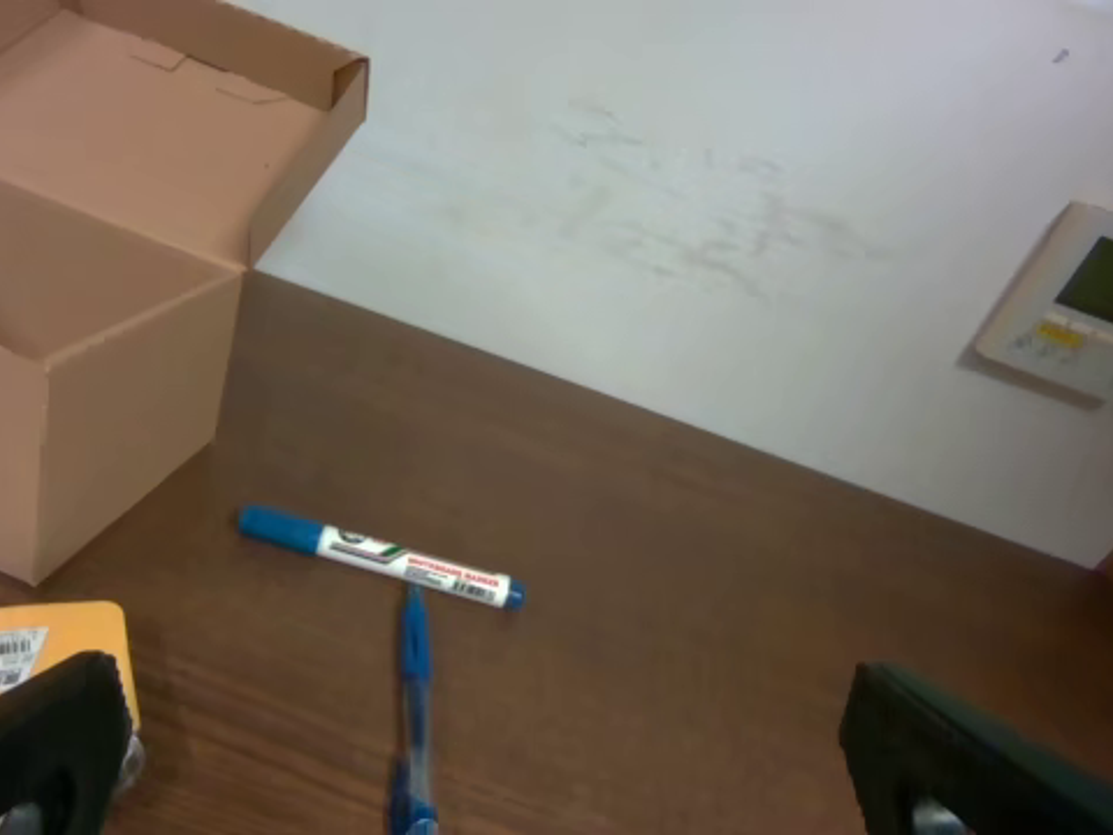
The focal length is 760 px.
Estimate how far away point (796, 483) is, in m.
0.607
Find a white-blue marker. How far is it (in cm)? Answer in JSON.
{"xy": [379, 557], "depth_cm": 35.4}
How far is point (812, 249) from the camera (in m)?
0.565
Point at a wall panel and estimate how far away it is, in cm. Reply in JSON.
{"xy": [1111, 314], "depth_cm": 55.9}
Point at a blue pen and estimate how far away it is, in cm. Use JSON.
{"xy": [413, 720], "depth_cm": 29.1}
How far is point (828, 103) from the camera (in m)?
0.518
